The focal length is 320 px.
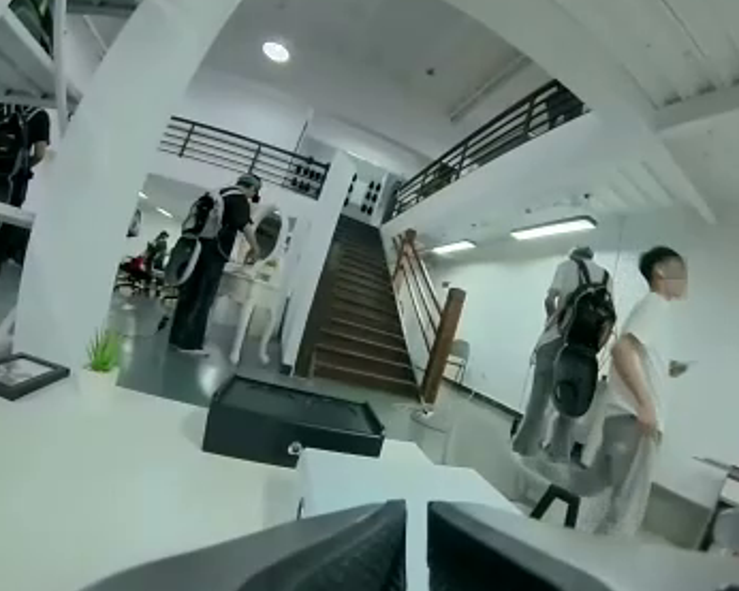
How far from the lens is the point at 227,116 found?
6.36 metres

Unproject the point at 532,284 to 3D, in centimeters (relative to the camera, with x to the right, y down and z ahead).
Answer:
(218.9, -19.0, 402.5)

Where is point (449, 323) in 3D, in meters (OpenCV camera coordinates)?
(0.874, 0.296, 3.447)

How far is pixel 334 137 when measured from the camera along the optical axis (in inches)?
283.49

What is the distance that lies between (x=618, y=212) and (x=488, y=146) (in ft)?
6.59

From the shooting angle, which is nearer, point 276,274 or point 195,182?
point 276,274

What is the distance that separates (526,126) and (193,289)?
394.4 cm

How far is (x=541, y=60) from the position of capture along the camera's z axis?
5.160 feet

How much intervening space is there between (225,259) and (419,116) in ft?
20.19

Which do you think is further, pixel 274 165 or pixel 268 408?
pixel 274 165

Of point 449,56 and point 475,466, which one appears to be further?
point 449,56

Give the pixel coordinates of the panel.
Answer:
(368, 483)

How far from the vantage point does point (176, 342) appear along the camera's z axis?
9.230ft

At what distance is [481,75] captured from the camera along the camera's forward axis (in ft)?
19.06

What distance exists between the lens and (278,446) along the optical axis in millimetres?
423

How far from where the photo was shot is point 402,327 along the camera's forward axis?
4.67 meters

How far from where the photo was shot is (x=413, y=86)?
6701mm

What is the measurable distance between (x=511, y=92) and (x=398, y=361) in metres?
5.76
